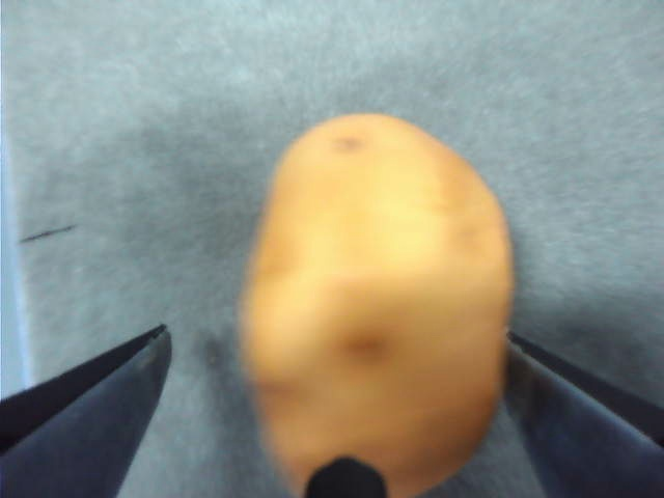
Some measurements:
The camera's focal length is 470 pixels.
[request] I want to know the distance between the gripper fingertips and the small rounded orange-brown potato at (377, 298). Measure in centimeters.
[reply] 3.7 centimeters
